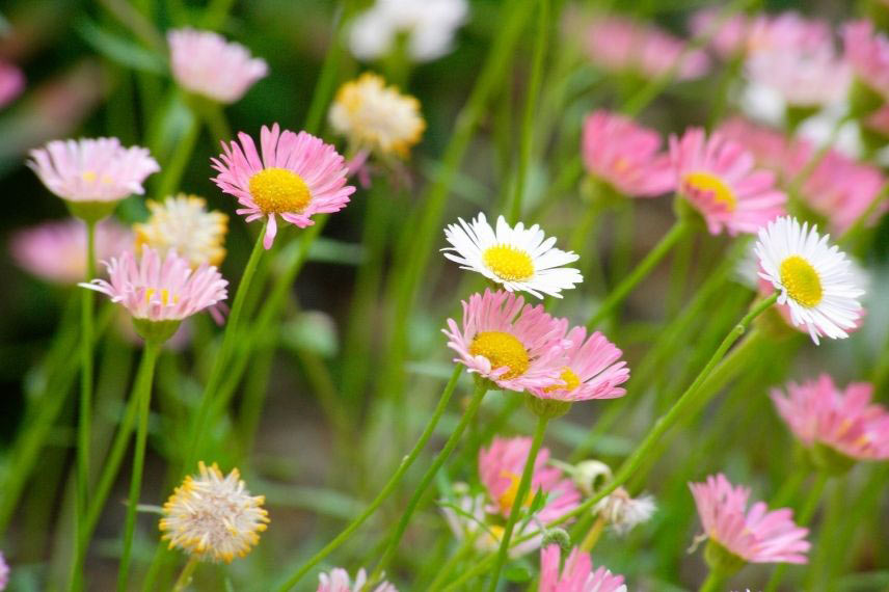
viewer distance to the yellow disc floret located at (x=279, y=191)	208 mm
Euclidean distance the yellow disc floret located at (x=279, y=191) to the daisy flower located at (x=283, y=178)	2 mm
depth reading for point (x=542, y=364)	207 mm
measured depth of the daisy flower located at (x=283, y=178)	209 mm
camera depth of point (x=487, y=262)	214 mm
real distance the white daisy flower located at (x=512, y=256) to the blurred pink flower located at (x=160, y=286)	50 mm
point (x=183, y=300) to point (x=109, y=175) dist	34 mm
